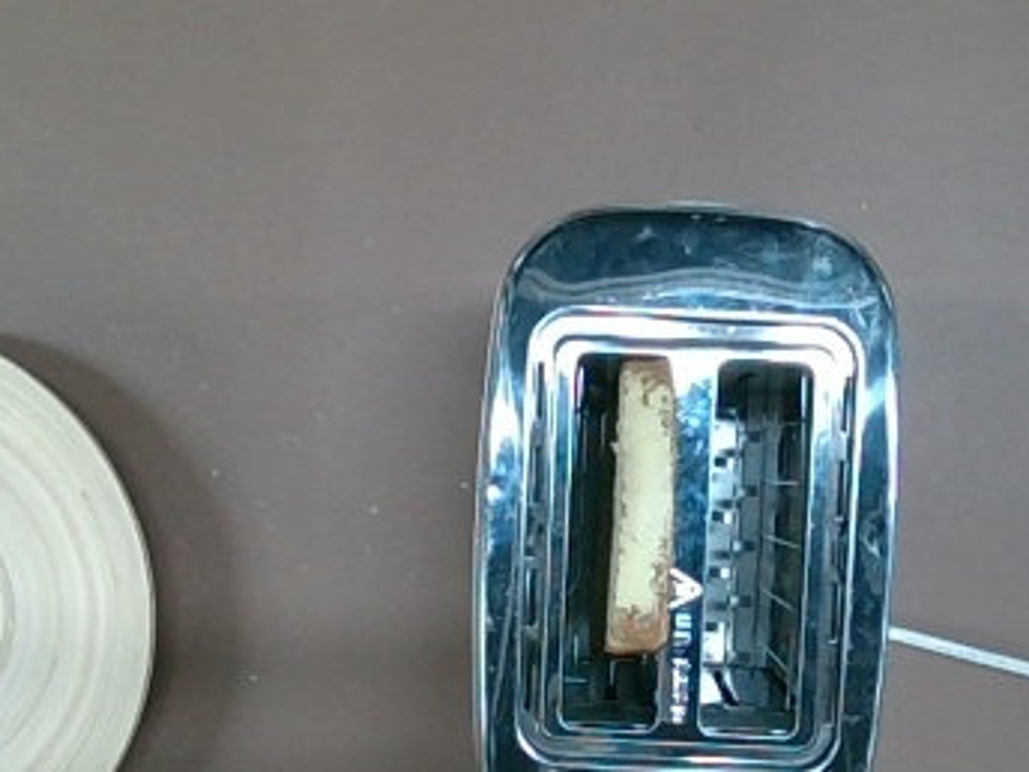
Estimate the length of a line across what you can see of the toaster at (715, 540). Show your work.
True span ≈ 15.4 cm
Edge pixels: (476, 530), (891, 548)
Span in pixels = √((891 - 476)² + (548 - 530)²) = 415 px
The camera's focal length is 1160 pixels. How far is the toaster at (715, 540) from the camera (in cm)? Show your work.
Distance = focal length × true span / span in pixels = 1160 × 15.4 / 415 = 43.0 cm
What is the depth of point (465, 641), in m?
0.610
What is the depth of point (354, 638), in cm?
61.0
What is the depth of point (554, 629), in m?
0.432
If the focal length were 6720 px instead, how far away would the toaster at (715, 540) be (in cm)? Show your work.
Distance = focal length × true span / span in pixels = 6720 × 15.4 / 415 = 249.4 cm
